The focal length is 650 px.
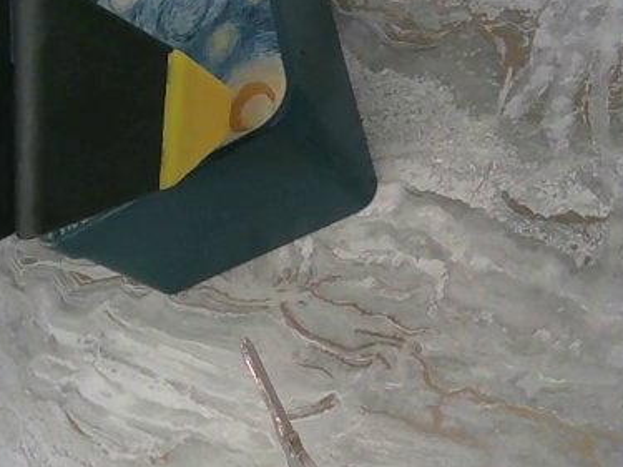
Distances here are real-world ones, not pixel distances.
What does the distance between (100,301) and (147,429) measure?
0.081m

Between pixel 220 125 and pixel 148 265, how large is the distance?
0.114m

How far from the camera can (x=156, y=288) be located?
31.0 centimetres

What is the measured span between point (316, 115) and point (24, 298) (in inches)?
9.25

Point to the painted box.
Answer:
[288,170]

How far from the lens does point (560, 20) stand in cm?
27.0

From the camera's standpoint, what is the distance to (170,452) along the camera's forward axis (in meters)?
0.286

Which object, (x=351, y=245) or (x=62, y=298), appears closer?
(x=351, y=245)

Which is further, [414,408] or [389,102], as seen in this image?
[389,102]

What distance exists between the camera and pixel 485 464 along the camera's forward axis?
0.715ft

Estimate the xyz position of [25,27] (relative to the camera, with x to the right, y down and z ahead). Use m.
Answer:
(-0.062, -0.044, 0.144)

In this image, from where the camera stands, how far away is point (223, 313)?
30.1cm

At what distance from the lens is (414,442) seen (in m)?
0.233

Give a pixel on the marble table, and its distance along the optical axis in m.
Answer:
[618, 304], 0.216 m

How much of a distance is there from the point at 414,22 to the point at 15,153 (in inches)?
8.25

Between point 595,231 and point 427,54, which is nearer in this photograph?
point 595,231

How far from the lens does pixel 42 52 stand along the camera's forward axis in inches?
5.74

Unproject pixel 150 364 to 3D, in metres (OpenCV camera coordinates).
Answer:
(-0.078, 0.064, 0.311)

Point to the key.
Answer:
[283,416]

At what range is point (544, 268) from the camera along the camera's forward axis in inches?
9.22
